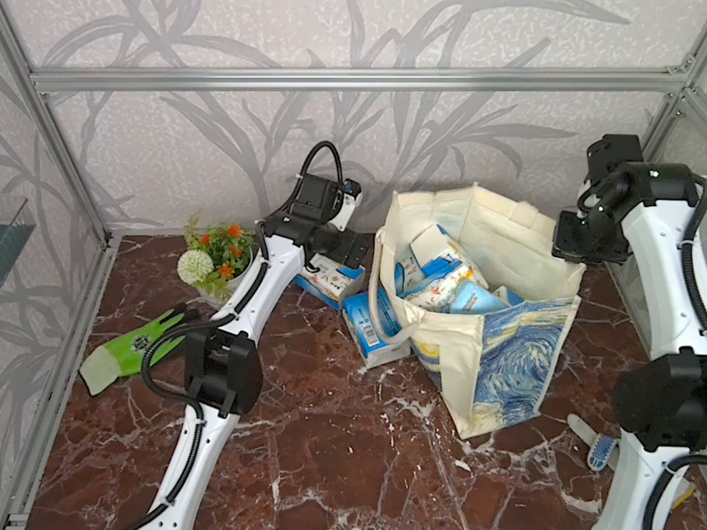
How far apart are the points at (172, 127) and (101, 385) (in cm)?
52.0
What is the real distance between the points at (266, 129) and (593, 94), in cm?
63.8
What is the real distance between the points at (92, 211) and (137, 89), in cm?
33.1
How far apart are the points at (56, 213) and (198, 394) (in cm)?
62.2
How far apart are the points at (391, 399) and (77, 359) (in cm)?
61.9
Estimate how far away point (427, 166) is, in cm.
114.5
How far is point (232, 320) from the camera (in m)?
0.696
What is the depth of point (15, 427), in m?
0.952
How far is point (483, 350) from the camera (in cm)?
77.8
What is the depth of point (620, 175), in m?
0.618
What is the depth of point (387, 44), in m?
0.939
